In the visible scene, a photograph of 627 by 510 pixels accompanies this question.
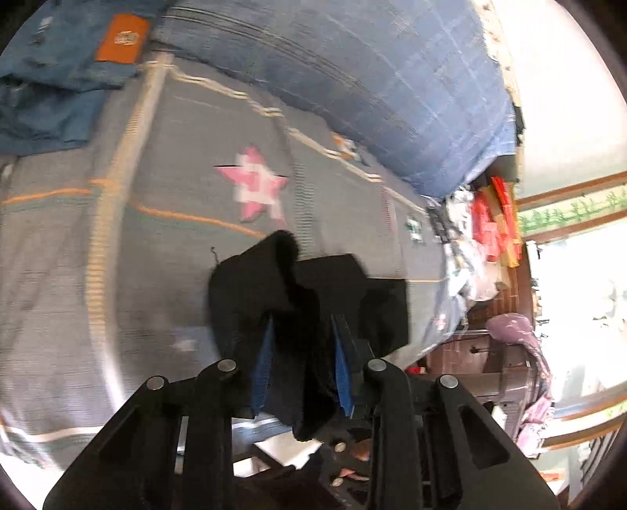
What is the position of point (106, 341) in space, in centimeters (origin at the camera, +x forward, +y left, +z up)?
(12.5, 14.3, -6.2)

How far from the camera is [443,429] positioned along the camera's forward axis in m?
0.048

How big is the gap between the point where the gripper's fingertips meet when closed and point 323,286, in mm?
137

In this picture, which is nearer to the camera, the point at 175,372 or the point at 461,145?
the point at 175,372

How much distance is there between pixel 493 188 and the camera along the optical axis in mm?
731

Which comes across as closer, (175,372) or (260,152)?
(175,372)

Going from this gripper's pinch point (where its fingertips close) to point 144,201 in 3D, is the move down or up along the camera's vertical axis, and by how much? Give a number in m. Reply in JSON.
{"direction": "up", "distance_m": 0.083}

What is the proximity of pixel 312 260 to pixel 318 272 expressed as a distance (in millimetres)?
15

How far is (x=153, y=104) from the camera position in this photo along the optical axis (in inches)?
7.10

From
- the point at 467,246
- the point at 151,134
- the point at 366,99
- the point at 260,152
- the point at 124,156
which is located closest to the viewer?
the point at 124,156

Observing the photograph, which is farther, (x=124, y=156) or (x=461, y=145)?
(x=461, y=145)

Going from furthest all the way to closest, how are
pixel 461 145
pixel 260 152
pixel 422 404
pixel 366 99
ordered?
pixel 461 145 > pixel 366 99 > pixel 260 152 > pixel 422 404

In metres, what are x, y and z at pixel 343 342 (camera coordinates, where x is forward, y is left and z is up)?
(0.094, -0.017, -0.035)

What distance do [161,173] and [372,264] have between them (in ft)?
1.058

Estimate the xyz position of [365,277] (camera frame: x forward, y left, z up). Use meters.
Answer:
(0.318, -0.085, -0.028)

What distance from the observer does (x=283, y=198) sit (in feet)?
0.908

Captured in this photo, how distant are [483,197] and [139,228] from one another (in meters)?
1.059

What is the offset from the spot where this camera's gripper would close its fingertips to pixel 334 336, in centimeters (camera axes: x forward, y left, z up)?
(-3.0, -1.4, 0.0)

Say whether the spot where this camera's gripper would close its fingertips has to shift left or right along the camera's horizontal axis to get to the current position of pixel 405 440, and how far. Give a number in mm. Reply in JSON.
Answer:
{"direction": "right", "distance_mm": 28}

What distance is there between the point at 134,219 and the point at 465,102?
0.681 metres

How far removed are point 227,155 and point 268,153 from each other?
59 mm

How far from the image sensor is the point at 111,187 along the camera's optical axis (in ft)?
0.488

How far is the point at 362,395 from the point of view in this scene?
0.070 metres

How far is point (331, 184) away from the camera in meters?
0.349

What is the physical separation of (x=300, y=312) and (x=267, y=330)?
0.065 feet

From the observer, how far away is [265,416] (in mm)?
223

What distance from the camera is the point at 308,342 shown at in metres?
0.113
